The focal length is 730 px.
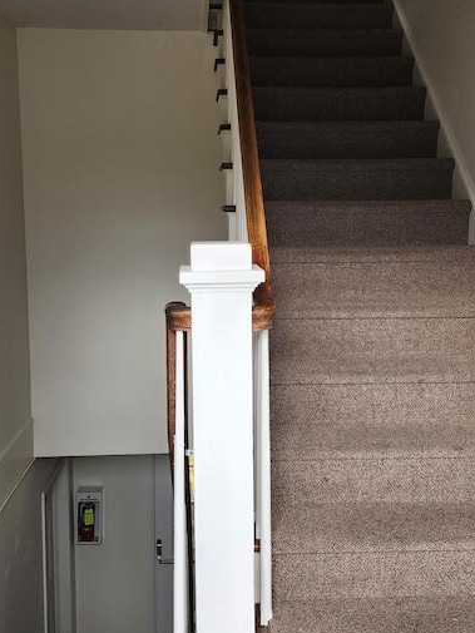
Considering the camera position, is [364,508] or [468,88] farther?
[468,88]

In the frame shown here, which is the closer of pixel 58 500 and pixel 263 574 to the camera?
pixel 263 574

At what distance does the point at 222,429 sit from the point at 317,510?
64 centimetres

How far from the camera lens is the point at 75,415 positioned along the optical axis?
429 cm

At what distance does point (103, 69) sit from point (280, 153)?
4.25 ft

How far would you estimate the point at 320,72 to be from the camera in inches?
149

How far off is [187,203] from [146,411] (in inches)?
49.2

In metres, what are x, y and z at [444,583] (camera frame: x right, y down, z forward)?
(0.56, 0.73, 2.01)

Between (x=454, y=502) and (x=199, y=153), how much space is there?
2.61 meters

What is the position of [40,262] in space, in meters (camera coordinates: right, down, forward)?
(-1.12, -0.31, 4.15)

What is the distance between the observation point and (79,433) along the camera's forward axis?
14.1 ft

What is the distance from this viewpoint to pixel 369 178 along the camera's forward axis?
3.28 metres

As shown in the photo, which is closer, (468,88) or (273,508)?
(273,508)

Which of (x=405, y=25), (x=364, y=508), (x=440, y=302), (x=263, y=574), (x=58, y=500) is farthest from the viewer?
(x=58, y=500)

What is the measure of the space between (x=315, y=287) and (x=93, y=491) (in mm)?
3059

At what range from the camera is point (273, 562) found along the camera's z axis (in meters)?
1.99

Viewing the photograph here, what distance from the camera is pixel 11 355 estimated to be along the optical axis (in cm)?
382

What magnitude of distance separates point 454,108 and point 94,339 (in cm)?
231

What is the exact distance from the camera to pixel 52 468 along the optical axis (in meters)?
4.70

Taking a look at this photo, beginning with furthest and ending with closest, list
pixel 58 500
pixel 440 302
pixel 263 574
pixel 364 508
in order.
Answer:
pixel 58 500, pixel 440 302, pixel 364 508, pixel 263 574

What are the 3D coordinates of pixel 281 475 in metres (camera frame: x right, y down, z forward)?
(0.13, 0.48, 2.21)

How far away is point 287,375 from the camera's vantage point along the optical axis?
7.91 ft

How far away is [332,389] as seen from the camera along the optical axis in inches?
94.7
